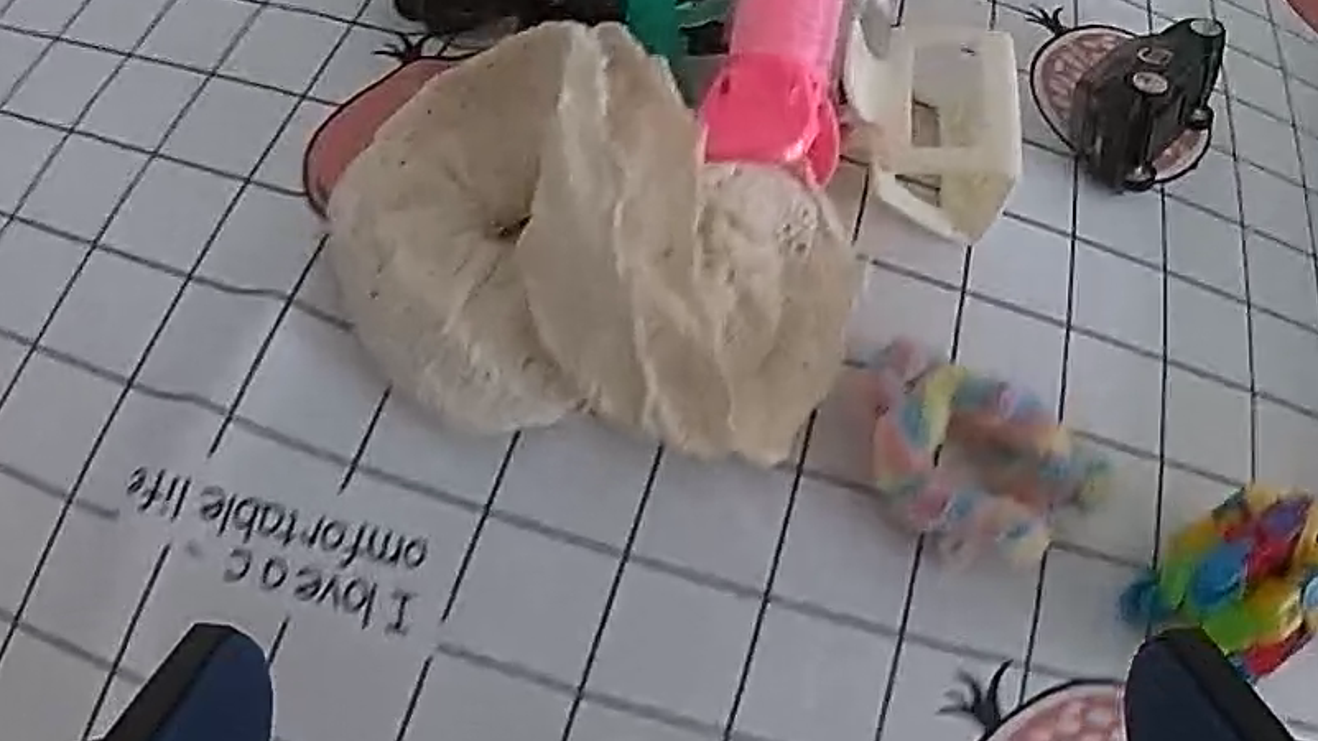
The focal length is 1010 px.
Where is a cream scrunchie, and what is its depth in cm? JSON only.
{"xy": [568, 249], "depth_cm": 17.7}
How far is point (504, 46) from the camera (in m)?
0.219
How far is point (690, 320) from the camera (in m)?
0.176
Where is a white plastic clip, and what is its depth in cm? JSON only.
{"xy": [946, 137], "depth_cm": 23.3}
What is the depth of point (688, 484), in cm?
20.7
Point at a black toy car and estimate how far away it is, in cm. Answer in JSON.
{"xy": [1149, 102], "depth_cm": 24.4}
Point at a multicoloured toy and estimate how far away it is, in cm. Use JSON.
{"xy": [1248, 572], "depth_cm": 17.8}
